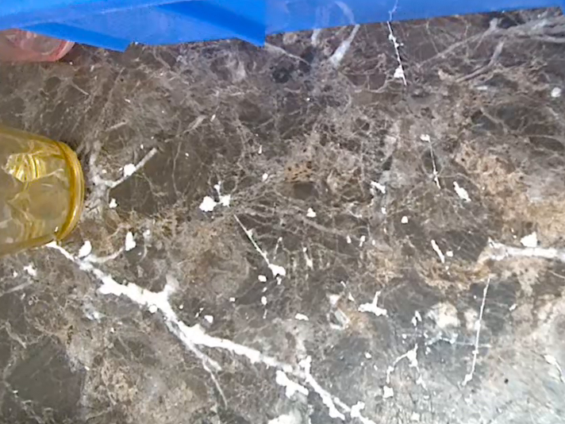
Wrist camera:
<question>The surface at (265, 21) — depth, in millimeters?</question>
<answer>about 257 mm</answer>
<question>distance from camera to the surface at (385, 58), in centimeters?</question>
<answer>about 24.4 cm</answer>
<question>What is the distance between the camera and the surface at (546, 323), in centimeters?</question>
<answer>about 20.1 cm</answer>
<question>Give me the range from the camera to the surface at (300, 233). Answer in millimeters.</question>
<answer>about 277 mm</answer>
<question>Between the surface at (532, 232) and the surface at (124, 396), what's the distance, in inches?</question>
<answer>about 10.2 in</answer>
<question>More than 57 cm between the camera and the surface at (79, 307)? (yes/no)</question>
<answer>no</answer>
